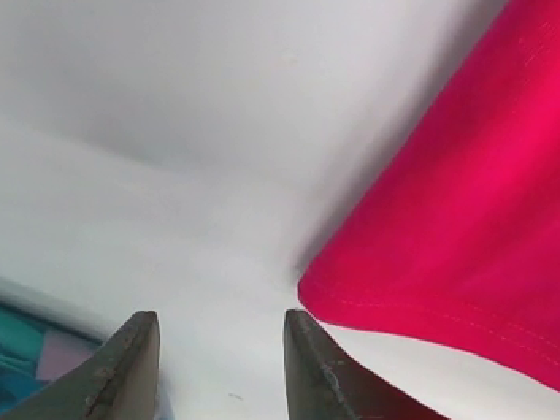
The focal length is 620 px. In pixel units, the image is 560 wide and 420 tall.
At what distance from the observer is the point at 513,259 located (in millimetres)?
176

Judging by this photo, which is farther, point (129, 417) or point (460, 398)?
point (460, 398)

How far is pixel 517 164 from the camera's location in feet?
0.48

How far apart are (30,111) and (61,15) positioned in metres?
0.04

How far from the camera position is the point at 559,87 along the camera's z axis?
0.13 meters

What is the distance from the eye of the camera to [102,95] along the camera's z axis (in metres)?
0.17

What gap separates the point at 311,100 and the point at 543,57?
5.2 cm

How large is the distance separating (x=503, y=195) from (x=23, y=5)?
0.412 feet

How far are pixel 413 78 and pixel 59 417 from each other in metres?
0.10

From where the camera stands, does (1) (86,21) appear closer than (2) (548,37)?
No

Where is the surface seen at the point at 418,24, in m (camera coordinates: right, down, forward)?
(0.028, -0.038, 0.134)

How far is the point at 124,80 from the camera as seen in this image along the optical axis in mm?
160

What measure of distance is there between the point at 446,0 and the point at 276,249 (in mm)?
101

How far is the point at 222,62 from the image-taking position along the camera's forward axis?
15.0cm

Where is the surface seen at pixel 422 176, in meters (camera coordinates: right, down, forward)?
(0.035, -0.008, 0.157)

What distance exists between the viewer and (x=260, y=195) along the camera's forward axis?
0.19m

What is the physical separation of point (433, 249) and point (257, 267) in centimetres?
6.5

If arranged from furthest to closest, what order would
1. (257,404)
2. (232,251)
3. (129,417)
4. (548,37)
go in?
(257,404)
(232,251)
(548,37)
(129,417)

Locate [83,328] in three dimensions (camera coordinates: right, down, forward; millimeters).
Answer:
(-94, 57, 285)

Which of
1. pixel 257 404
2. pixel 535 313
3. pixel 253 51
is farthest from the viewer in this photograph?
pixel 257 404

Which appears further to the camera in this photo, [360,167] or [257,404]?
[257,404]

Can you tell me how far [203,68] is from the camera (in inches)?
6.01

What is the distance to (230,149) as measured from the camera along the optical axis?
6.82 inches
